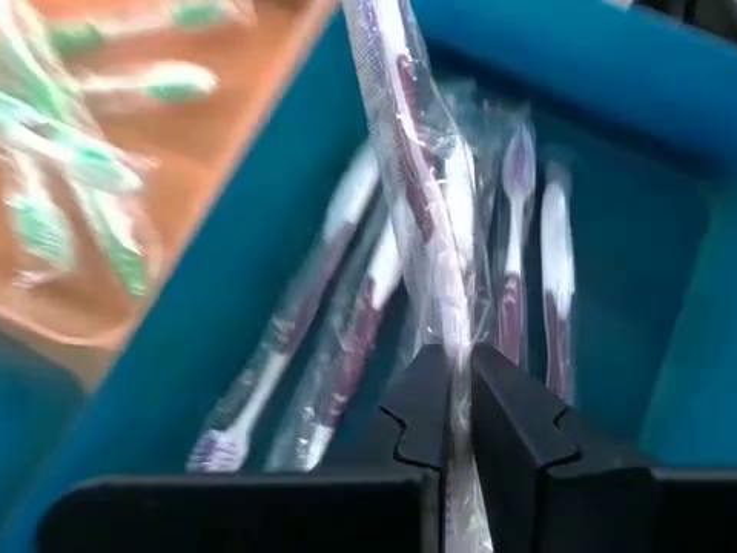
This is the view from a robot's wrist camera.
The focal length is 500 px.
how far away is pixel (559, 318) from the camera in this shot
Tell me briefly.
The distance between the lens and pixel (559, 318) is 192 millimeters.
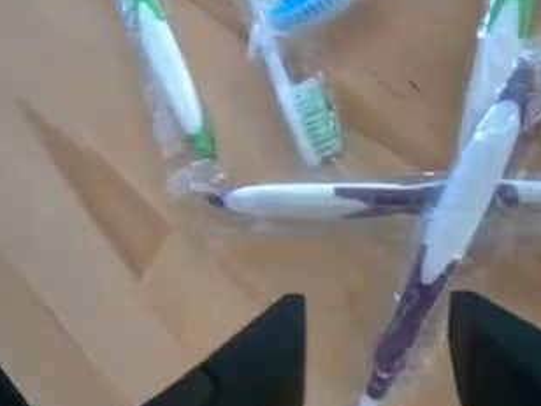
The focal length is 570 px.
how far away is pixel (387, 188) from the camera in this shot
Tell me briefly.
The distance between the lens and pixel (387, 188) is 193 millimeters.
